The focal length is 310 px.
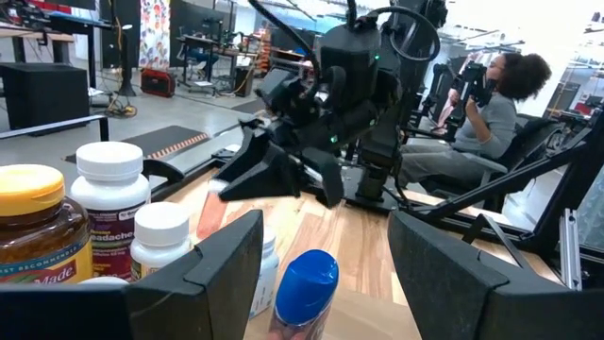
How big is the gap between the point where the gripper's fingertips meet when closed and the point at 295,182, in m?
0.197

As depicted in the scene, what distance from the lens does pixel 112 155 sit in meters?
0.263

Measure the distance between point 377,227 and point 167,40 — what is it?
208.63 inches

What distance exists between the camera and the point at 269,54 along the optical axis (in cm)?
504.3

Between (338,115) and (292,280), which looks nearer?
(292,280)

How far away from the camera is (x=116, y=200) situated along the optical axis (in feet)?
0.858

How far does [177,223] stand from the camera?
0.254 meters

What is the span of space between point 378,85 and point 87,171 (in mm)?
298

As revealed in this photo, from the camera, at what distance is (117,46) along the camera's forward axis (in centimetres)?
370.3

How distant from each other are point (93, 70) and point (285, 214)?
4.057m

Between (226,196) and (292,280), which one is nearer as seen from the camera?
(292,280)

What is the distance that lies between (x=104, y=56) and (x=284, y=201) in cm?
423.9

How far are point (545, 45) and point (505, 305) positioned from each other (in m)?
5.267

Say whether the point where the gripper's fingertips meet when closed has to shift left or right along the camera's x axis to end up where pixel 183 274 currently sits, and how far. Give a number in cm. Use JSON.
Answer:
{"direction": "left", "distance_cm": 3.5}

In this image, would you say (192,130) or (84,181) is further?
(192,130)

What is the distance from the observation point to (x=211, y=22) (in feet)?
16.024

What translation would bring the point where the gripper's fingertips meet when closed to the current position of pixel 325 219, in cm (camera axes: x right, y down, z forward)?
(3.0, 7.1, 47.3)

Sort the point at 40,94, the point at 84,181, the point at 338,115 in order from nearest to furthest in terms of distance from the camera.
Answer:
1. the point at 84,181
2. the point at 338,115
3. the point at 40,94

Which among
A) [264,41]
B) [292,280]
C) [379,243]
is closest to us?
[292,280]

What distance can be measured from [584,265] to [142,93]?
16.882 feet

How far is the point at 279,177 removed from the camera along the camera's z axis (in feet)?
0.970

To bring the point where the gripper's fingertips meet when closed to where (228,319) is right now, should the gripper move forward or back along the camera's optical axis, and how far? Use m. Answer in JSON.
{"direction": "back", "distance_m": 0.038}

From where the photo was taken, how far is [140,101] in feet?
13.669

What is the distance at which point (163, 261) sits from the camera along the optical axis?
0.253 metres

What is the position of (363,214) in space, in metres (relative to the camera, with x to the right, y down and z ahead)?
(0.123, 0.087, 0.628)

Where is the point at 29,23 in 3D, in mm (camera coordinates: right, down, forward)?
(-2530, -1376, 2794)

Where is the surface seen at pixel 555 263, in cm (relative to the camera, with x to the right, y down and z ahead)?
(47.6, 17.3, 57.2)
